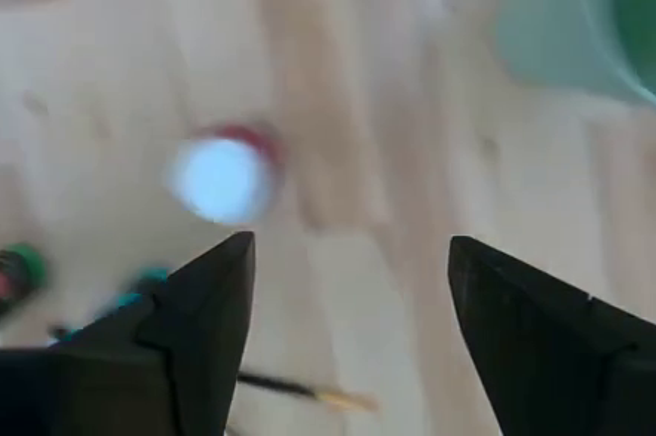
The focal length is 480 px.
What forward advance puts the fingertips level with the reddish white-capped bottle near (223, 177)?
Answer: Approximately 45 millimeters.
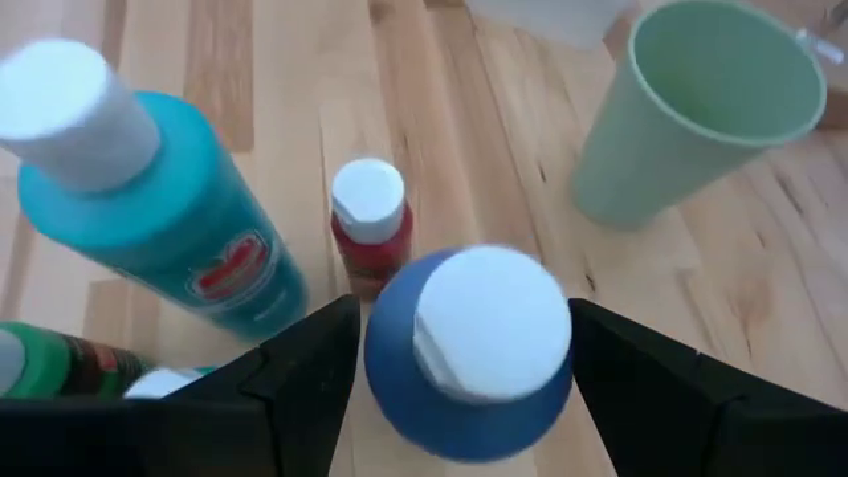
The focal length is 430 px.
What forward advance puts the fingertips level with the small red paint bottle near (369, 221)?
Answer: Approximately 49 millimeters.
